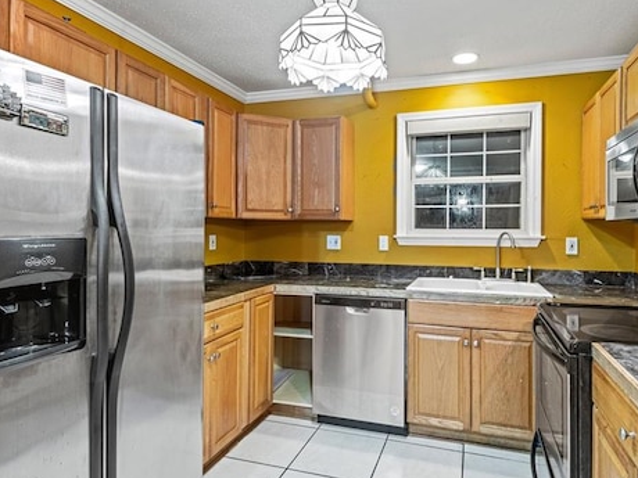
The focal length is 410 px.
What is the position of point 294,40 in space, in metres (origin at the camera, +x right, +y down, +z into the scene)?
(-0.08, -0.68, 1.41)

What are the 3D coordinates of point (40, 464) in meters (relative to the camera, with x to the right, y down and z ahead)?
(-0.74, 0.61, 1.16)

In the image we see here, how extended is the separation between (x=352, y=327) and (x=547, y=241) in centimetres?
150

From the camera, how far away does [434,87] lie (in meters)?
3.01

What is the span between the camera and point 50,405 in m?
1.19

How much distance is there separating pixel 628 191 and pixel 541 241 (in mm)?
1138

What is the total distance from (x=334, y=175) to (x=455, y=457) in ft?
6.60

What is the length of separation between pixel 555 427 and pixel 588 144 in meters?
1.82

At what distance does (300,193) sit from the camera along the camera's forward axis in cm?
313

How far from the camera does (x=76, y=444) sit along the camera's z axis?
126 centimetres

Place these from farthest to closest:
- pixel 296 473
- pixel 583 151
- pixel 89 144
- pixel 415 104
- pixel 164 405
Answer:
1. pixel 415 104
2. pixel 583 151
3. pixel 296 473
4. pixel 164 405
5. pixel 89 144

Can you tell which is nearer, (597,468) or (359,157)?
(597,468)

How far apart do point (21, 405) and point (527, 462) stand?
2.36 metres

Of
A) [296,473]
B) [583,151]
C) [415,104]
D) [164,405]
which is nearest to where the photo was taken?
[164,405]

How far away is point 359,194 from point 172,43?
5.39ft

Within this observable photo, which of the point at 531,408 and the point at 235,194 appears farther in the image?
the point at 235,194

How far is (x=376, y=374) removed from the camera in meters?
2.54

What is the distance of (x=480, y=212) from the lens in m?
3.01

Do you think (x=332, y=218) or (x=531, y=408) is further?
(x=332, y=218)

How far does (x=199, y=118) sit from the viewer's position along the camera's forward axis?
2.61 m

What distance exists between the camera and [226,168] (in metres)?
2.86

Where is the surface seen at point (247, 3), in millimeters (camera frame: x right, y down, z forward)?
(-354, -1204, 2112)

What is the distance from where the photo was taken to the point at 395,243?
124 inches
